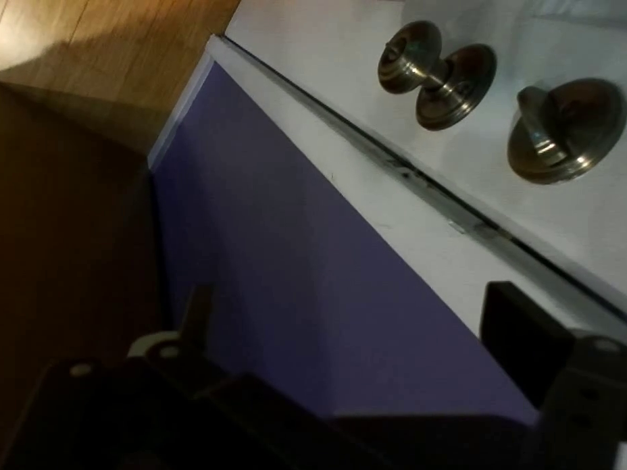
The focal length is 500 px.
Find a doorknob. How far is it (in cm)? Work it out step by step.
Pixel: (452, 78)
Opposite edges: (399, 30), (475, 106)
Apparent size = sqrt((475 - 399)^2 + (106 - 30)^2) = 107 px
Physical size: about 7.5 cm
Distance from the camera = focal length * physical size / apparent size = 500 * 7.5 / 107 = 35.0 cm
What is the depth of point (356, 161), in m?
0.417
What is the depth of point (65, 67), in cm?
106.9
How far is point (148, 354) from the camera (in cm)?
11.5
